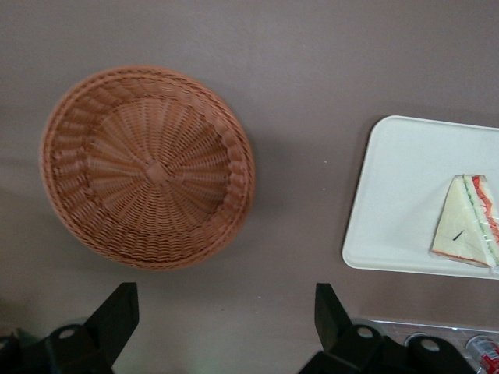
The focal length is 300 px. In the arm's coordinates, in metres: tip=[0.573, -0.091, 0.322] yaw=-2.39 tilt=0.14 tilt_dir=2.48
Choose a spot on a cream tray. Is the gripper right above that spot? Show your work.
Cream tray: pixel (398, 179)
Spot straight below the gripper: (237, 166)
Offset right in the image ≈ 0.259 m
Offset up in the image ≈ -0.034 m
Image right, in the arm's axes = (cos(yaw), sin(yaw)) = (cos(-2.39), sin(-2.39)) = (-0.731, -0.683)
Image up, in the arm's axes = (-sin(yaw), cos(yaw)) = (0.683, -0.731)
Move = offset right · image right + offset up · image up = 0.259 · (-0.731, -0.683) + (-0.034) · (0.683, -0.731) = (-0.213, -0.152) m
Goal = tip + move = (0.573, -0.091) + (-0.213, -0.152) = (0.360, -0.243) m
Distance to move = √((-0.213)² + (-0.152)²) = 0.262 m
Lined up (within 0.02 m)? 0.262 ≥ 0.02, so no
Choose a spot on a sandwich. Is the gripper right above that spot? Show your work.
Sandwich: pixel (468, 222)
Spot straight below the gripper: (237, 166)
Offset right in the image ≈ 0.347 m
Offset up in the image ≈ -0.087 m
Image right, in the arm's axes = (cos(yaw), sin(yaw)) = (cos(-2.39), sin(-2.39)) = (-0.731, -0.683)
Image up, in the arm's axes = (-sin(yaw), cos(yaw)) = (0.683, -0.731)
Move = offset right · image right + offset up · image up = 0.347 · (-0.731, -0.683) + (-0.087) · (0.683, -0.731) = (-0.313, -0.173) m
Goal = tip + move = (0.573, -0.091) + (-0.313, -0.173) = (0.260, -0.264) m
Distance to move = √((-0.313)² + (-0.173)²) = 0.358 m
Lined up (within 0.02 m)? 0.358 ≥ 0.02, so no
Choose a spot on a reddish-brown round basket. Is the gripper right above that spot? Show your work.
Reddish-brown round basket: pixel (148, 167)
Spot straight below the gripper: (237, 166)
Offset right in the image ≈ -0.134 m
Offset up in the image ≈ -0.003 m
Image right, in the arm's axes = (cos(yaw), sin(yaw)) = (cos(-2.39), sin(-2.39)) = (-0.731, -0.683)
Image up, in the arm's axes = (-sin(yaw), cos(yaw)) = (0.683, -0.731)
Move = offset right · image right + offset up · image up = -0.134 · (-0.731, -0.683) + (-0.003) · (0.683, -0.731) = (0.096, 0.094) m
Goal = tip + move = (0.573, -0.091) + (0.096, 0.094) = (0.669, 0.003) m
Distance to move = √(0.096² + 0.094²) = 0.134 m
Lined up (within 0.02 m)? 0.134 ≥ 0.02, so no
